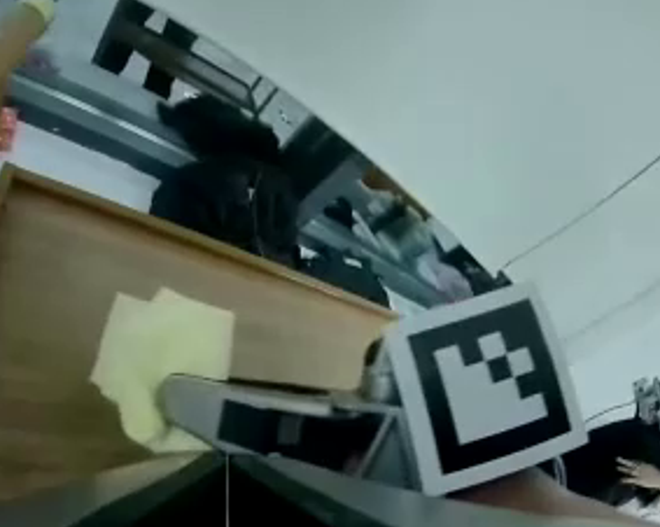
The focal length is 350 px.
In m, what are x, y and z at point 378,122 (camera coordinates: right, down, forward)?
(0.109, -0.291, 0.735)

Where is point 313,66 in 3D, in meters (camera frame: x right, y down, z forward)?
(-0.014, -0.351, 0.599)

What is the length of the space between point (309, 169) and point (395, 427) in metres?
0.869

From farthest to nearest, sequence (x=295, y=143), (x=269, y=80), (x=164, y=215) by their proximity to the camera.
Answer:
(x=295, y=143) > (x=164, y=215) > (x=269, y=80)

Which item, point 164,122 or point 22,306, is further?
point 164,122

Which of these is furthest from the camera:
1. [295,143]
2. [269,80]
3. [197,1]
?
[295,143]

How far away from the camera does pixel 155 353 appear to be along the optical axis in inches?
6.91

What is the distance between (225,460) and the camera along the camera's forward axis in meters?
0.092

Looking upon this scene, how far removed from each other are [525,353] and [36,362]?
0.868 feet

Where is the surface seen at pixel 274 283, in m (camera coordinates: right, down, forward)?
(-0.064, 0.023, 0.411)

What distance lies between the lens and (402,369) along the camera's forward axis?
12.8 centimetres

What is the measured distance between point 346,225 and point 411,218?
1.763ft

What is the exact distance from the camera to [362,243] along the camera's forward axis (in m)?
1.417

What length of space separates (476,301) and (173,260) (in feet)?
0.874

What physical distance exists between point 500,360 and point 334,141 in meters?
0.843

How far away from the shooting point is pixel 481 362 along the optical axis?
127 millimetres

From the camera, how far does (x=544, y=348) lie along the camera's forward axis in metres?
0.126

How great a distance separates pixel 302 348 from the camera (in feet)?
1.290

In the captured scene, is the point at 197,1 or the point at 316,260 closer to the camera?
the point at 197,1

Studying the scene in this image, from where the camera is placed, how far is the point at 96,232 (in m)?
0.255

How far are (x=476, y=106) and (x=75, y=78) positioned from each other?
3.270 ft

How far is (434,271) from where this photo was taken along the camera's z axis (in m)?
2.079

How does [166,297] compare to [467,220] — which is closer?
[166,297]
